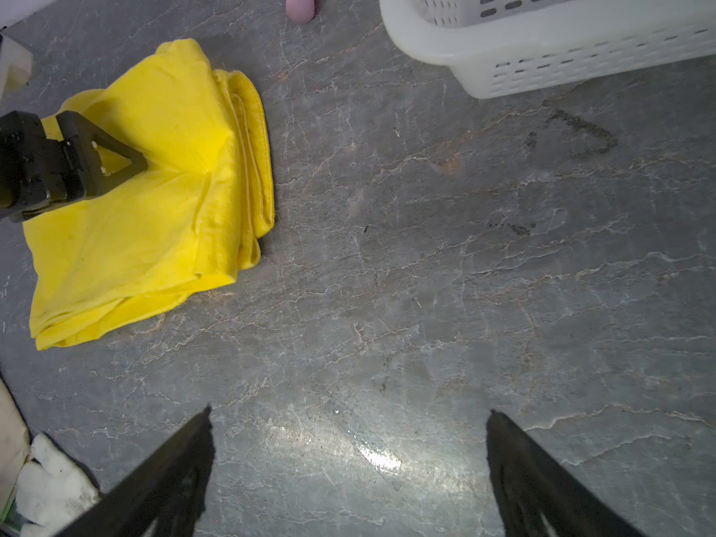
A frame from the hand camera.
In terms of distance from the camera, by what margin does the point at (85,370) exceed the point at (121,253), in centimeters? 6.1 centimeters
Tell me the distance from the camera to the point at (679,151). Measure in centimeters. 18.3 centimeters
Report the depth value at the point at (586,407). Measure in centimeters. 19.0 centimeters
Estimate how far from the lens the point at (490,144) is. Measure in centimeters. 21.7 centimeters
